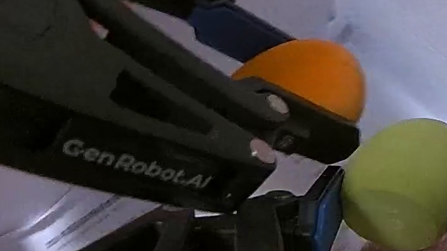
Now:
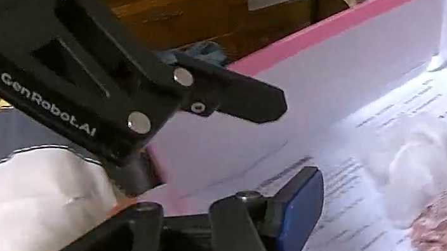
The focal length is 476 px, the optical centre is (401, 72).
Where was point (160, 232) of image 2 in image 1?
on the gripper
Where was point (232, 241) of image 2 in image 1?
on the gripper
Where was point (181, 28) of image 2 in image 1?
out of view
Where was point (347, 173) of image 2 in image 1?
hidden
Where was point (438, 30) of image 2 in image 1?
out of view
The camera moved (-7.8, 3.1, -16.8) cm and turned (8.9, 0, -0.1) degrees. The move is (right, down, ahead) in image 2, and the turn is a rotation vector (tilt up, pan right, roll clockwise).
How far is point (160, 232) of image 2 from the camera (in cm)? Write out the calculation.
Match in image 1: it moves with the camera, so can't triangulate
Estimated depth ≈ 8.0 cm
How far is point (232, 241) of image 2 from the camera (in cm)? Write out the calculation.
Match in image 1: it moves with the camera, so can't triangulate
Estimated depth ≈ 7.7 cm
